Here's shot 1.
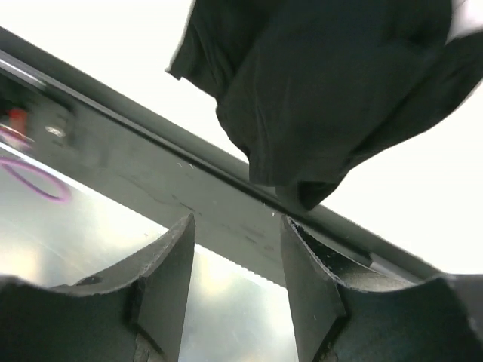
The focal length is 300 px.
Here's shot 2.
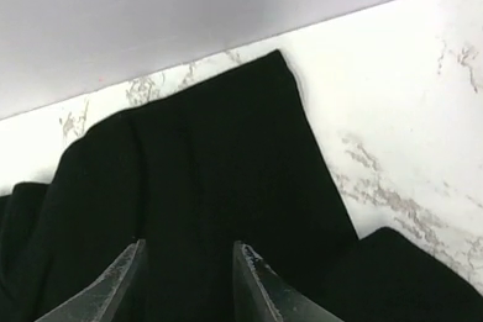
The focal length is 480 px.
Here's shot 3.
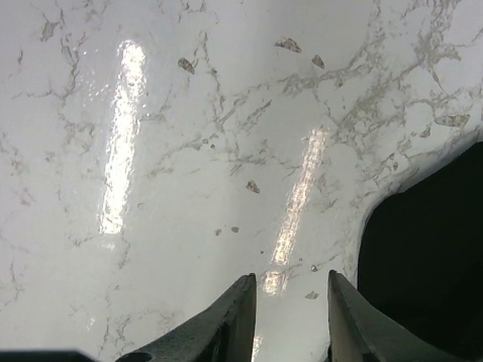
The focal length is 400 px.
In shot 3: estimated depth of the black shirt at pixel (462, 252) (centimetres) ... 30
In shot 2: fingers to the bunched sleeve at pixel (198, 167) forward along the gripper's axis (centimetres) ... 6
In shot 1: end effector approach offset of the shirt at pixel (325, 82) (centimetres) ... 15
